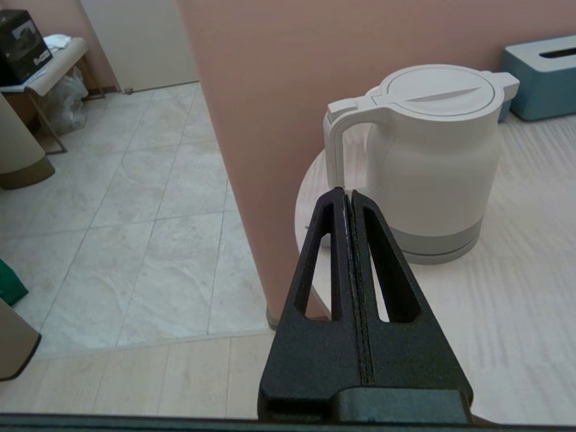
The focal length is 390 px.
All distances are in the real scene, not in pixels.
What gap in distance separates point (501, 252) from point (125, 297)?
4.274 ft

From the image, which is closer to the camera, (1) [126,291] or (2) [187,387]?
(2) [187,387]

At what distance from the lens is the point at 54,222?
177.8 centimetres

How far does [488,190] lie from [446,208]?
0.057 meters

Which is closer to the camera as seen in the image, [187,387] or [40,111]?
[187,387]

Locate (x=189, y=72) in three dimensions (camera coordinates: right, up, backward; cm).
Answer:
(-62.6, 92.7, -259.3)

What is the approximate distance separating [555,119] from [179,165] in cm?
166.2

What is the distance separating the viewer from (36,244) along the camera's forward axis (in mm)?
1699

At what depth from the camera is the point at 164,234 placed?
63.94 inches

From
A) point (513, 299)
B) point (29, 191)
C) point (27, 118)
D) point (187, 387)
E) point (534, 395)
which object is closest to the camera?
point (534, 395)

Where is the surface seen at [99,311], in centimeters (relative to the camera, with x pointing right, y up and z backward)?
(-64.8, -33.2, -139.8)

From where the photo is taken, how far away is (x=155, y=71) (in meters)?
2.570

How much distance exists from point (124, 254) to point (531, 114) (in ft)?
4.749

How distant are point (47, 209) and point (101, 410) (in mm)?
1074

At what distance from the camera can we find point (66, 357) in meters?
1.296

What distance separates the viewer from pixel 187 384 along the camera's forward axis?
116.5 cm

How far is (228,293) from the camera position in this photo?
1369mm

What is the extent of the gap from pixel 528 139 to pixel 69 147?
89.84 inches

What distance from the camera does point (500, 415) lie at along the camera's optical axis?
0.324m

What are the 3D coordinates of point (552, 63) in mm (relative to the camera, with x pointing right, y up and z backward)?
(416, 239, -589)

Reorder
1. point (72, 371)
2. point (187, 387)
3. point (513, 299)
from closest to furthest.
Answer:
point (513, 299) → point (187, 387) → point (72, 371)

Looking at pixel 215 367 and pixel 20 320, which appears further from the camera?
pixel 20 320

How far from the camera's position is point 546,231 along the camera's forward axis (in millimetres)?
460
